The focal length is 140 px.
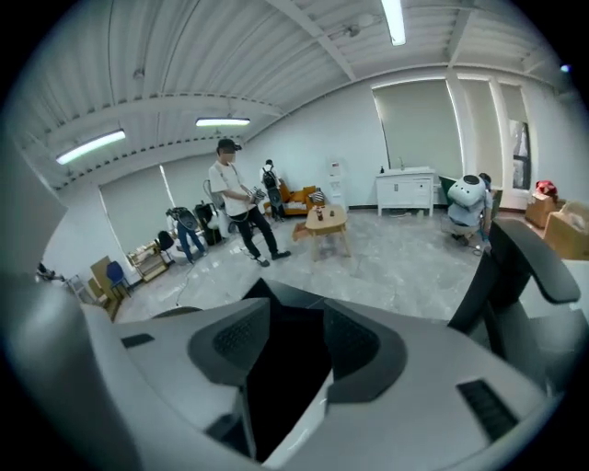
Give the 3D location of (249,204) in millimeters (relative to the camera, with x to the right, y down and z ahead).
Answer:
(-554, -349, 1663)

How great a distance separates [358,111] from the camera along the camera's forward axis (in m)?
2.179

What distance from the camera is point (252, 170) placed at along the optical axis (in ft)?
14.940

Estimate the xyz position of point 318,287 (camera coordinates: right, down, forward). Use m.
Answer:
(0.247, 0.550, 1.319)

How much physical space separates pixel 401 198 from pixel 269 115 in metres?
3.848

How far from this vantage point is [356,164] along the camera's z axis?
2.733m

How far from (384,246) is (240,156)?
4913mm

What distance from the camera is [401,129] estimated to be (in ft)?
6.276

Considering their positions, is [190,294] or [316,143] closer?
[190,294]

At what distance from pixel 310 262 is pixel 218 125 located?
13.183 feet

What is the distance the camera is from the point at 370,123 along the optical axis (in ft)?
7.168

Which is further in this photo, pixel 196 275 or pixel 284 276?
pixel 196 275

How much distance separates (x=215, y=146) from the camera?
3.607 m

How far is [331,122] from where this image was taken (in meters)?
2.583

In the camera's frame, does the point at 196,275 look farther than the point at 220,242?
No

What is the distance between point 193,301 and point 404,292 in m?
2.380

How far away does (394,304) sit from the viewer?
0.900 m
